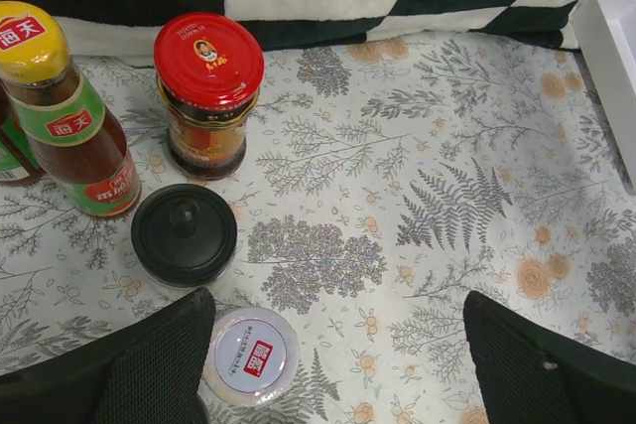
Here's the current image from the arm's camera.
- the red-lidded jar at (208, 52) offset from gripper (L/R) (centimeters): left by 8.2
- the white-lidded jar at (255, 353) offset from gripper (L/R) (centimeters): left by 5.4
- the white-lidded jar at (255, 353) along-axis offset from fingertips (centimeters): 3.6
- the red-lidded jar at (208, 52) approach depth from the jaw tips (centimeters): 17.5
